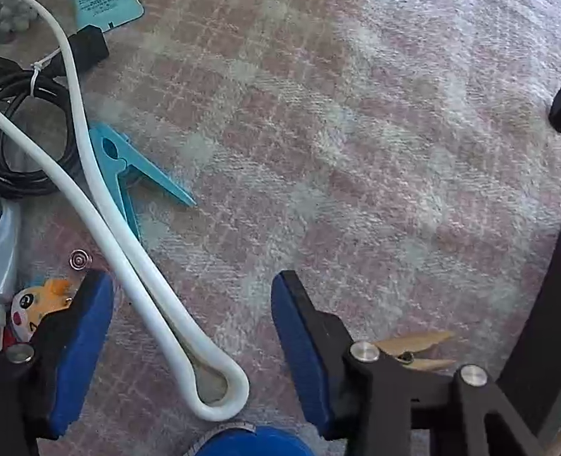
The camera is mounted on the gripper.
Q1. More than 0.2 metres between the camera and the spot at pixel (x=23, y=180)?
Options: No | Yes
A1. No

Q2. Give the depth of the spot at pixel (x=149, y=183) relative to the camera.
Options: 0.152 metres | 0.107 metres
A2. 0.152 metres

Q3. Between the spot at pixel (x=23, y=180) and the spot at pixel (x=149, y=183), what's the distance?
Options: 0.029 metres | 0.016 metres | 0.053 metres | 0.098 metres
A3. 0.053 metres

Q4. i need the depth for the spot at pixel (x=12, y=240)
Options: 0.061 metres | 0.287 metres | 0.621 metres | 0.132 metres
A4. 0.132 metres

